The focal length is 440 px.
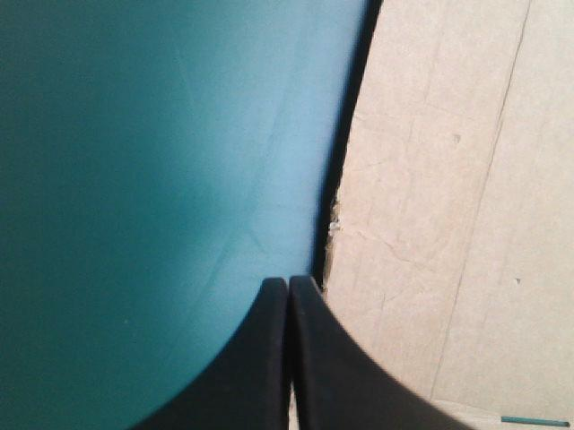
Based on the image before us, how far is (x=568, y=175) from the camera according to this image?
0.940ft

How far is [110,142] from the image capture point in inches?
8.73

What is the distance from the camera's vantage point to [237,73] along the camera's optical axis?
9.14 inches

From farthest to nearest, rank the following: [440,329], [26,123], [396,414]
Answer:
[440,329] → [26,123] → [396,414]

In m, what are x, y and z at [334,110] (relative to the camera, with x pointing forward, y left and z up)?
(0.246, -0.028, 0.046)

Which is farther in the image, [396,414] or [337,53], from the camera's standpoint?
[337,53]

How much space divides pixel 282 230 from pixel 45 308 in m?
0.125

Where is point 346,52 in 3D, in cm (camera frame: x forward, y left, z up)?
(24.4, -3.5, 7.7)

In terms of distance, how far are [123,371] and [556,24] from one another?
318 mm

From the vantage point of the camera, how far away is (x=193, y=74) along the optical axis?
0.228 meters

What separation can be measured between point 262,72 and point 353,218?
0.316ft

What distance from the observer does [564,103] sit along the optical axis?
278 millimetres

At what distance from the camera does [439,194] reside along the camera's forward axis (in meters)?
0.266

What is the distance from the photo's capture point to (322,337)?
8.5 centimetres

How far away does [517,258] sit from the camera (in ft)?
0.935

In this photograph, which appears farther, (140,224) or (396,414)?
(140,224)

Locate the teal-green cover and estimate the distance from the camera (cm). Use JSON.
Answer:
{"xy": [135, 179], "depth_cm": 22.6}
